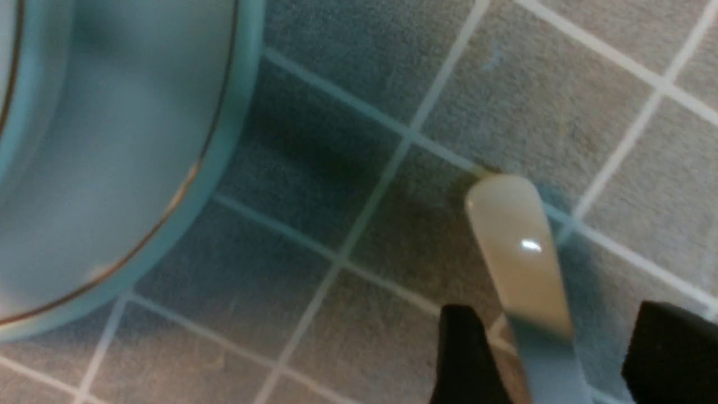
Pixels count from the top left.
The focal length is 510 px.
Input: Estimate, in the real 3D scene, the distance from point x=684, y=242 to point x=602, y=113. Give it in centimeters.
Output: Roughly 4.3cm.
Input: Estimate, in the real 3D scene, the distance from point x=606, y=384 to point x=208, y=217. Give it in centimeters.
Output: Roughly 12.6cm.
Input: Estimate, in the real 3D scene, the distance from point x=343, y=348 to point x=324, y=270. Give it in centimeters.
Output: Roughly 2.5cm.
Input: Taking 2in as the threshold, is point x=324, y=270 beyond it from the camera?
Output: Yes.
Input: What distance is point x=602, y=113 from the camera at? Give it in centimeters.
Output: Roughly 12.9cm.
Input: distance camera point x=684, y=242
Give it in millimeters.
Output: Roughly 138mm.
